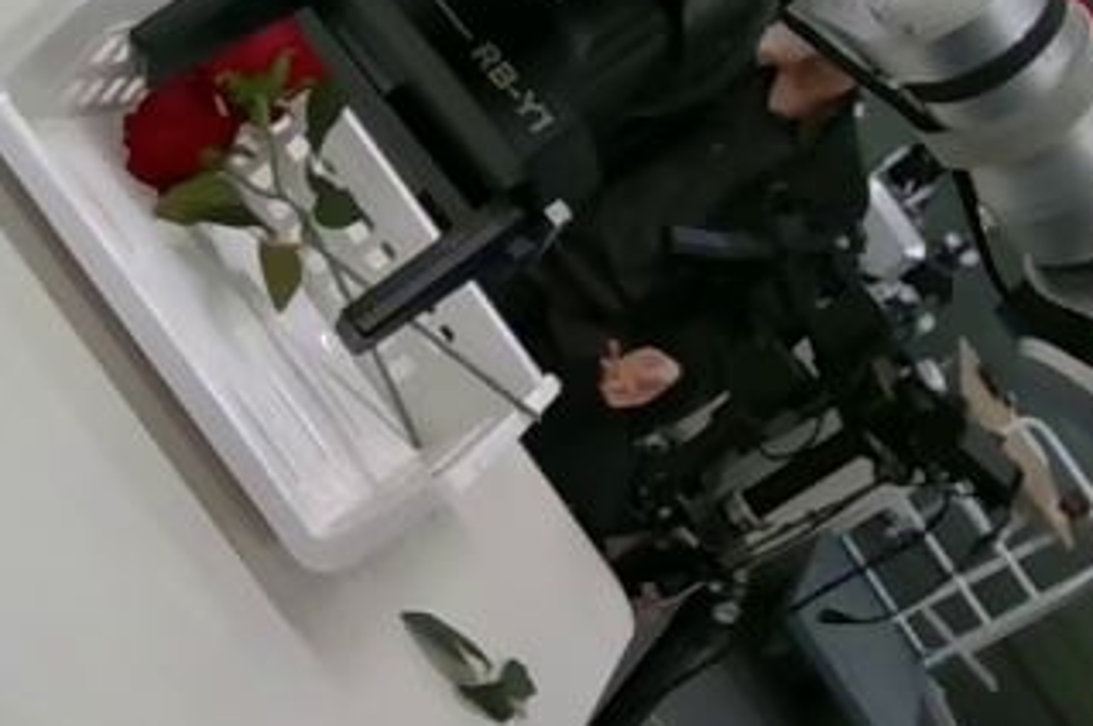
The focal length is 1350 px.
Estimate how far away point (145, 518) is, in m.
0.728
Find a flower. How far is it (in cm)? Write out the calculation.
Position in the image: (173, 131)
Endpoints: (129, 170), (219, 96)
Span in the image = √((219 - 129)² + (170 - 96)²) = 117 px
Physical span ≈ 7.7 cm
Distance = focal length · physical span / span in the image = 1350 · 7.7 / 117 = 88.8 cm
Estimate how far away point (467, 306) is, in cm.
98.5
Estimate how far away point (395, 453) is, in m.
0.968
